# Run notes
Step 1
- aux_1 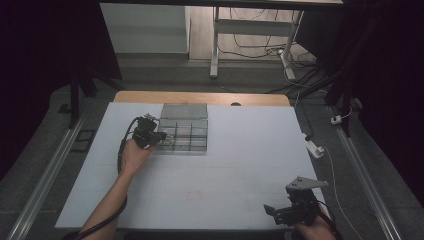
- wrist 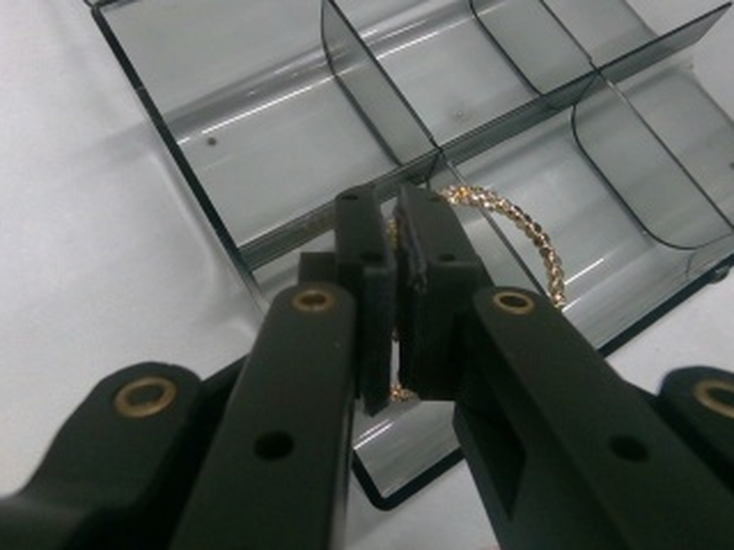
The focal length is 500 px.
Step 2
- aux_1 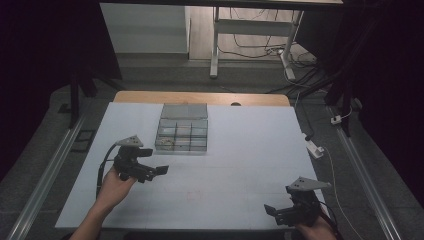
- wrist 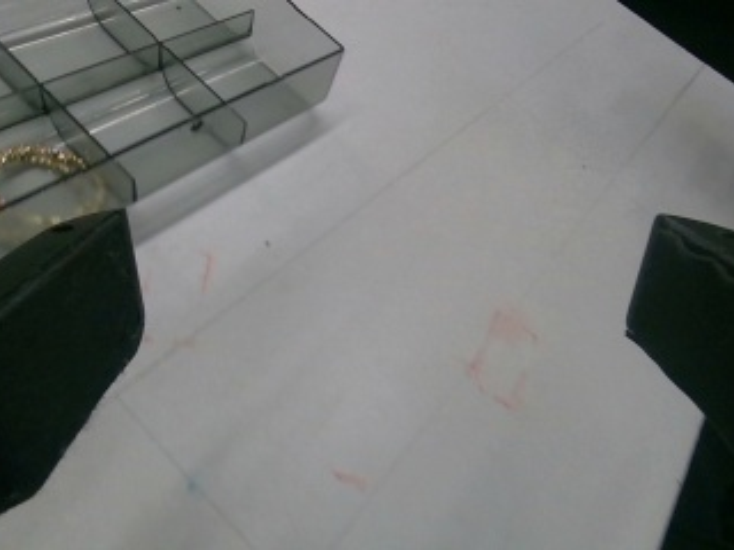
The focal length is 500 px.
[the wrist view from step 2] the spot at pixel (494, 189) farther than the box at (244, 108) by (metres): 0.080
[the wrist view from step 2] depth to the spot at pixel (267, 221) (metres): 0.232
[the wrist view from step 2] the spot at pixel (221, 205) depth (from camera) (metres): 0.228
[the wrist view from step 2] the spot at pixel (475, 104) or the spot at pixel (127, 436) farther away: spot at pixel (475, 104)
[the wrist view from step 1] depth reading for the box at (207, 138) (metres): 0.149
